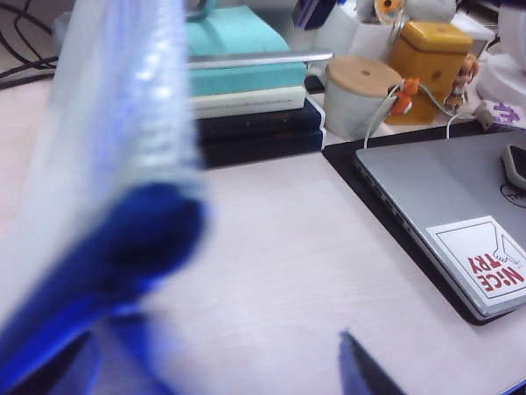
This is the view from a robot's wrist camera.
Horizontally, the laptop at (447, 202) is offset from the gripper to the right.
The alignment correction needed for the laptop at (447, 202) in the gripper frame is 0.221 m to the right and 0.151 m down.
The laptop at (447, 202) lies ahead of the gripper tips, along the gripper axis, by 0.315 m.
